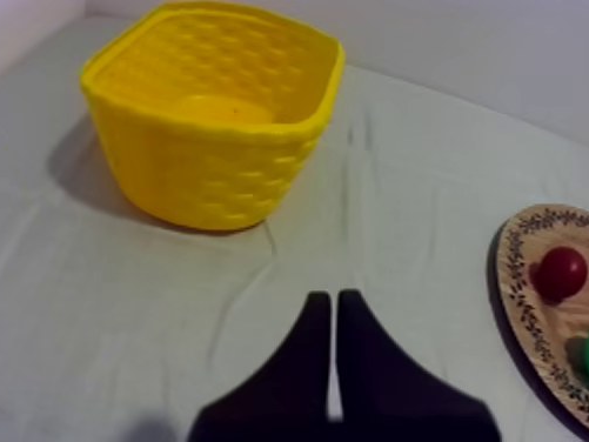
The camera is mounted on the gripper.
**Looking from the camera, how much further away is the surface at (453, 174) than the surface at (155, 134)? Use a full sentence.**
The front-to-back separation from the surface at (155, 134) back to the surface at (453, 174) is 21.1 centimeters.

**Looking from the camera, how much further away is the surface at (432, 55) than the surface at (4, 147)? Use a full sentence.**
The front-to-back separation from the surface at (4, 147) back to the surface at (432, 55) is 21.3 centimeters.

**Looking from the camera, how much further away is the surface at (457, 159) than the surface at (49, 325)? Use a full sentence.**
The front-to-back separation from the surface at (49, 325) back to the surface at (457, 159) is 23.5 centimeters.

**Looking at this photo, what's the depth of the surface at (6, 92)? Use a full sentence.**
The depth at the surface at (6, 92) is 47.3 centimeters.

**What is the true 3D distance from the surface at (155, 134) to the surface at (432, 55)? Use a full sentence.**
Going straight from the surface at (155, 134) to the surface at (432, 55) covers 47.6 centimeters.

